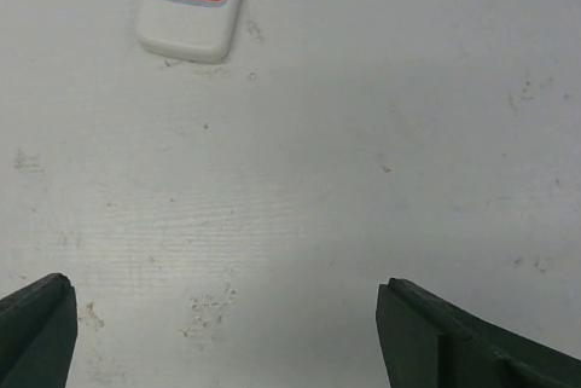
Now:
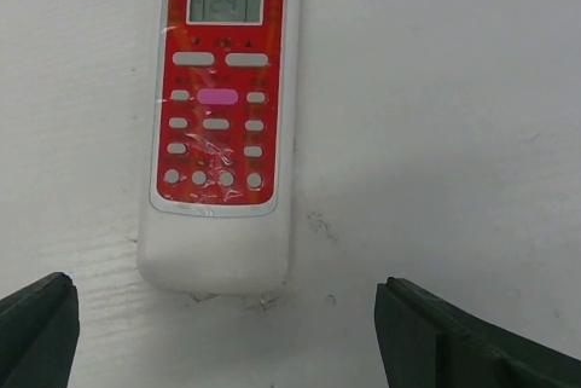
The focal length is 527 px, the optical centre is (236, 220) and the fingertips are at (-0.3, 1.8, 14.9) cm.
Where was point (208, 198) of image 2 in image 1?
out of view
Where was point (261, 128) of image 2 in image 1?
out of view
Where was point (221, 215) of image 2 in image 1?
[190, 4]
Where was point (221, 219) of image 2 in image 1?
[190, 6]
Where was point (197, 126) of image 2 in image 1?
out of view
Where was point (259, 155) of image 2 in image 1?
out of view
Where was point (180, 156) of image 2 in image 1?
out of view
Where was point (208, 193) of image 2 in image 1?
out of view
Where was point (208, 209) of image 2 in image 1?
out of view
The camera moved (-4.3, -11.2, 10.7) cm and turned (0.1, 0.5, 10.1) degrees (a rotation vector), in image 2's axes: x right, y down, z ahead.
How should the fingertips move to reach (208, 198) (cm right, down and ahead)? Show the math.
Same point in image 1: out of view, so can't triangulate
Depth ≈ 18.4 cm
Right of the camera = (x - centre x) * depth / focal length = (208 - 236) * 18.4 / 527 = -1.0 cm
Down from the camera = (y - centre y) * depth / focal length = (198 - 220) * 18.4 / 527 = -0.8 cm
From the fingertips = (right, down, depth) - fingertips = (-1.0, -0.8, 18.4) - (-0.3, 1.8, 14.9) = (-0.7, -2.6, 3.5) cm
Between the fingers? no
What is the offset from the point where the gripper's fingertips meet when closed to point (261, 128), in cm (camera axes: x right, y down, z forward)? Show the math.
Same point in image 1: out of view, so can't triangulate
Depth ≈ 18.2 cm
Right of the camera = (x - centre x) * depth / focal length = (261 - 236) * 18.2 / 527 = 0.9 cm
Down from the camera = (y - centre y) * depth / focal length = (128 - 220) * 18.2 / 527 = -3.2 cm
From the fingertips = (right, down, depth) - fingertips = (0.9, -3.2, 18.2) - (-0.3, 1.8, 14.9) = (1.2, -5.0, 3.3) cm
Between the fingers? no
